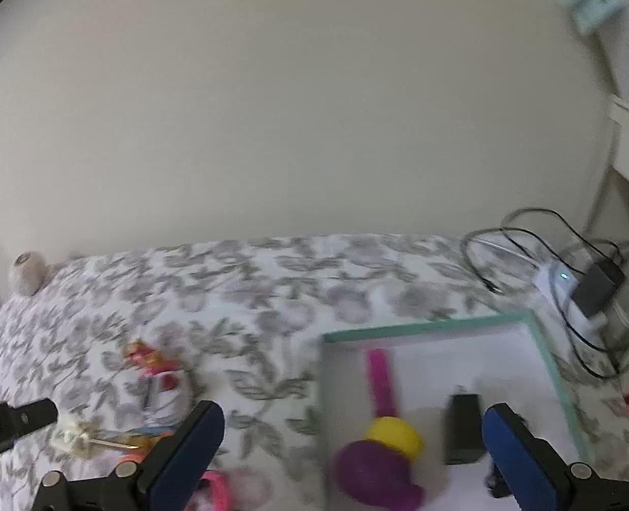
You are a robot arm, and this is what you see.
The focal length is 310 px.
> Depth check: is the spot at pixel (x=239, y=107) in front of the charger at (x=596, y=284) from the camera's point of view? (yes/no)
no
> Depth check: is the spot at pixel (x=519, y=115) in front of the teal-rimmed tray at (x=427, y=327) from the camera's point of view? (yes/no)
no
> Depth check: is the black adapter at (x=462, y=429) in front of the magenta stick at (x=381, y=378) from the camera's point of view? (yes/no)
yes
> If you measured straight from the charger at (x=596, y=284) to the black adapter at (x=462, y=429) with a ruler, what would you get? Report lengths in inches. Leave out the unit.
9.1
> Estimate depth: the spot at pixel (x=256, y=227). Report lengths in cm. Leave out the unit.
51.5
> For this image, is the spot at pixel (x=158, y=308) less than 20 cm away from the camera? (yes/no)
no
